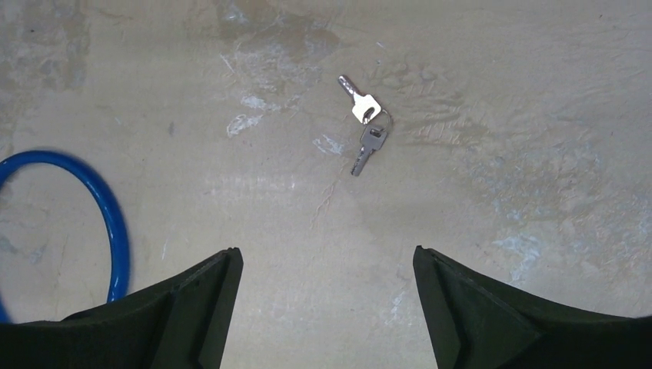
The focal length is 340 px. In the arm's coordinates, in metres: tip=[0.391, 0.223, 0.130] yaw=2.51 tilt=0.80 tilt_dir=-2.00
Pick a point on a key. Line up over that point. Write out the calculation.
Key: pixel (367, 108)
Going straight down, the gripper lands at: (358, 217)
Gap right in the picture ≈ 0.007 m
Gap up in the picture ≈ 0.083 m
Picture right, in the arm's axes = (cos(yaw), sin(yaw)) = (cos(2.51), sin(2.51)) = (-0.807, 0.590)
Picture up, in the arm's axes = (-sin(yaw), cos(yaw)) = (-0.590, -0.807)
Move = gap right * picture right + gap up * picture up = 0.007 * (-0.807, 0.590) + 0.083 * (-0.590, -0.807) = (-0.055, -0.063) m
Goal = tip + move = (0.391, 0.223) + (-0.055, -0.063) = (0.336, 0.160) m
Distance to move = sqrt((-0.055)^2 + (-0.063)^2) = 0.084 m
Lined up already (within 0.02 m)? 0.084 >= 0.02, so no
